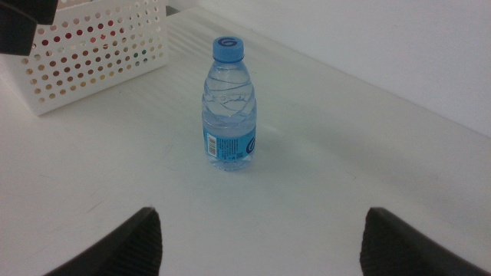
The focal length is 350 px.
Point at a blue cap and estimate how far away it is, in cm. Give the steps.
Position in the image: (227, 44)
Endpoints: (213, 49), (243, 49)
Size in pixels = 243 - 213 = 30 px
Real size: about 2.9 cm
Distance from the camera = focal length * real size / size in pixels = 350 * 2.9 / 30 = 33.8 cm
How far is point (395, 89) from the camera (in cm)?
58.8
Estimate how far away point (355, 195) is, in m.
0.425
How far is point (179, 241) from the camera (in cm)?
37.3
